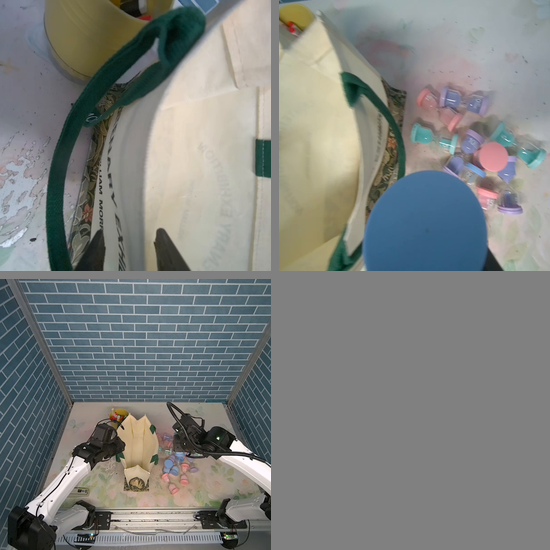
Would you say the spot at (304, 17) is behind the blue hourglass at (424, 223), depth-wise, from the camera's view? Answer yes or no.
Yes.
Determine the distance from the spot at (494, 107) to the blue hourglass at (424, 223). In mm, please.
344 millimeters.
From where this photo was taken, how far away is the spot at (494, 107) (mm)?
336 millimeters.
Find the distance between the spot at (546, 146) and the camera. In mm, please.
297 millimeters.
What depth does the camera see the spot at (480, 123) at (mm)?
338 millimeters.
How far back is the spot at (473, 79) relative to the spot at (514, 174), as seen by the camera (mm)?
76 millimeters.
